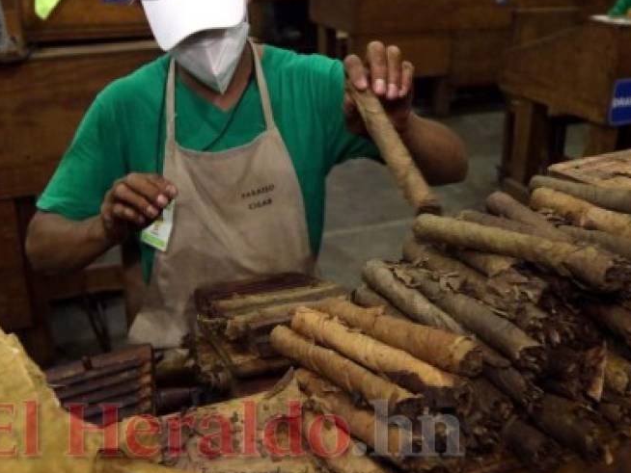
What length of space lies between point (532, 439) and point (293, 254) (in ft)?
4.00

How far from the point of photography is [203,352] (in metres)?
1.50

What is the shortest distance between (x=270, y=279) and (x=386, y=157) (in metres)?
0.51

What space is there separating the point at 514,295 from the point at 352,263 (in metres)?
3.38

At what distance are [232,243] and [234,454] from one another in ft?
3.22

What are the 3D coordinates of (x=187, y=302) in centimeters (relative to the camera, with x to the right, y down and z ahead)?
(-36, 19, 202)

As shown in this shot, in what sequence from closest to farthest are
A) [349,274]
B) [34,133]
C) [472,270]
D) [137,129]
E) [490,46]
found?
[472,270] < [137,129] < [34,133] < [349,274] < [490,46]

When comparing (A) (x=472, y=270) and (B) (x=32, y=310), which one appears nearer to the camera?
(A) (x=472, y=270)

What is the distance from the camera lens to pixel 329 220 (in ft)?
16.5

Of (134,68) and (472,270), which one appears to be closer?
(472,270)

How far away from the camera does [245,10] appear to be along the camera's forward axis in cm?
183

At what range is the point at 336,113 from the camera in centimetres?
210

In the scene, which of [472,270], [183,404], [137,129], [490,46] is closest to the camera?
[472,270]

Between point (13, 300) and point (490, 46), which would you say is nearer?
point (13, 300)

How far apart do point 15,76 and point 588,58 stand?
2920 mm

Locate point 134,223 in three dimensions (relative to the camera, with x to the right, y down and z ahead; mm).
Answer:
(-413, -31, 1623)

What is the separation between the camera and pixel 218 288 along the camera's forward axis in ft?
5.55

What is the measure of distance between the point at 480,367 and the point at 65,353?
3030 millimetres

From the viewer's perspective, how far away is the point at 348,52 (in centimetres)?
648

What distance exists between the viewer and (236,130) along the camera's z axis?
6.63 ft

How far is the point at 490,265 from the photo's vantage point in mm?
1114

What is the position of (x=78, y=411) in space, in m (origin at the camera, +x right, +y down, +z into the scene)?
(-0.40, 0.30, 1.20)

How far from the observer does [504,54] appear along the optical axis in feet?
15.8
